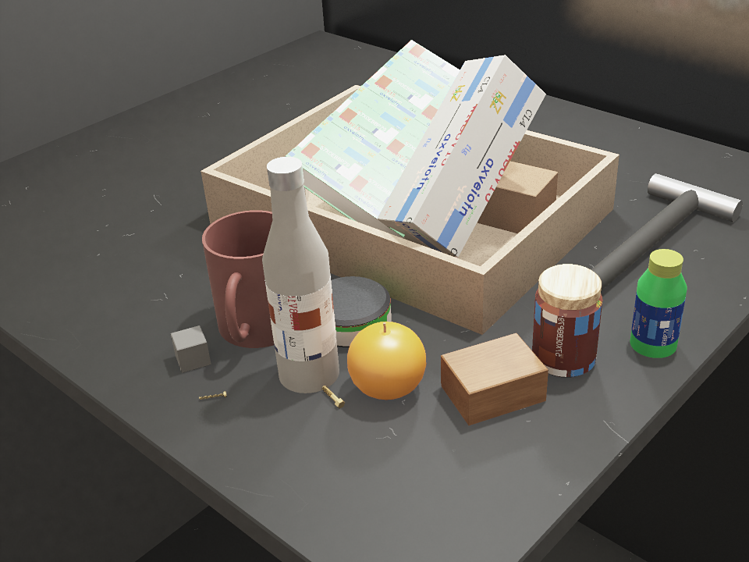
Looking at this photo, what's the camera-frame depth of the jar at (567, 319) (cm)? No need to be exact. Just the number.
85

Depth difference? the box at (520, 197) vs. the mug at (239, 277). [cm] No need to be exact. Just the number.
18

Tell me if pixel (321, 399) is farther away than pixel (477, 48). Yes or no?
No.

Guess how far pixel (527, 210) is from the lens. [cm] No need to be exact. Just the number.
108

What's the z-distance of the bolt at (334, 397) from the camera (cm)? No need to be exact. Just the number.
88

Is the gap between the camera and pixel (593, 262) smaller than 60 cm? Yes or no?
No.

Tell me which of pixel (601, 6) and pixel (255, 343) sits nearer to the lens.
pixel (255, 343)

